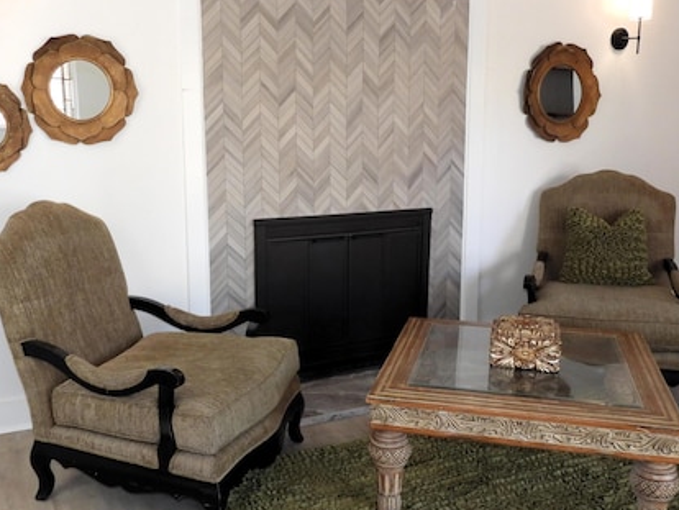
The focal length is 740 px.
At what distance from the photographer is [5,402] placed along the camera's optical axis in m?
3.22

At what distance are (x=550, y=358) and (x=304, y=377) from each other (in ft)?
5.00

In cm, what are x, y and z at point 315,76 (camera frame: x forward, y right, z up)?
(363, -12, 88)

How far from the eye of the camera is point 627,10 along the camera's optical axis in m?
4.34

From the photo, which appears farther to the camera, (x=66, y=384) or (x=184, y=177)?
(x=184, y=177)

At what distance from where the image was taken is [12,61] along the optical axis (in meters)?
3.01

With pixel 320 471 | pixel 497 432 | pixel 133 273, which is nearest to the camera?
pixel 497 432

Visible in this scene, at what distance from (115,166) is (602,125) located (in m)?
2.82

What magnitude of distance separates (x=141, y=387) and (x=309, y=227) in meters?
1.54

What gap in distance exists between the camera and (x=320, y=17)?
359 centimetres

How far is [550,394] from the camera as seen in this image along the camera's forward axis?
243 centimetres

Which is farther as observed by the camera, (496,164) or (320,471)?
(496,164)

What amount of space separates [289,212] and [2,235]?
4.70 feet

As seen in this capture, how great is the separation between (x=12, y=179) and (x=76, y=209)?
0.35 m

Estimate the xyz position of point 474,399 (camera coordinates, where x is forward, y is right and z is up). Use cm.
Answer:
(239, 43, -46)

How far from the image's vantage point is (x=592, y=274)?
12.8ft

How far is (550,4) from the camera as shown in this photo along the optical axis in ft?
13.5

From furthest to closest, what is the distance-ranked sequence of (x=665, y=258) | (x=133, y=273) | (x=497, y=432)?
(x=665, y=258) → (x=133, y=273) → (x=497, y=432)

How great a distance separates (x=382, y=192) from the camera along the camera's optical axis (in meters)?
3.89

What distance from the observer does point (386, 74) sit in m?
3.80

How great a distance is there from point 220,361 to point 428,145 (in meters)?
1.83

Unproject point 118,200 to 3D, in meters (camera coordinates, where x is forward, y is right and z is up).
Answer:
(3.30, -0.99, 0.24)
